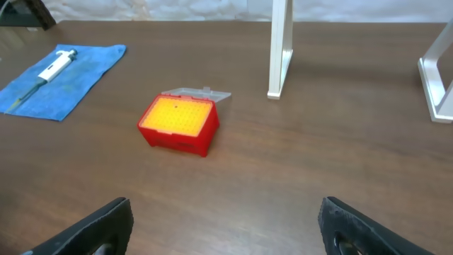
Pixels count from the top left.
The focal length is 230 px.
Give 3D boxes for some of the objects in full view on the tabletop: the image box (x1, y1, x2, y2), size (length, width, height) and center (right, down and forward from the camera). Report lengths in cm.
1. red pipette tip box: [137, 94, 219, 157], [12.2, 9.0, 5.9], [-8.1, -0.2, 42.6] cm

